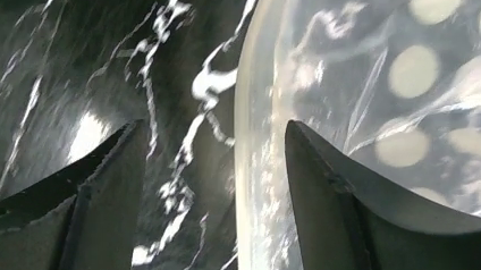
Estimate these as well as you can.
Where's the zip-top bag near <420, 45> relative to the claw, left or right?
Right.
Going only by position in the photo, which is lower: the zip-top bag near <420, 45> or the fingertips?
The fingertips.
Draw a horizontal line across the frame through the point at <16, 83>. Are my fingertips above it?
No.
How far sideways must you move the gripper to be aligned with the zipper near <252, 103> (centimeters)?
Right: 1.8 centimeters.
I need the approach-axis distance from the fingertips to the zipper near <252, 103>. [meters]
Roughly 0.052 meters.
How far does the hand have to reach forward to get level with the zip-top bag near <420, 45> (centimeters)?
Roughly 8.4 centimeters.
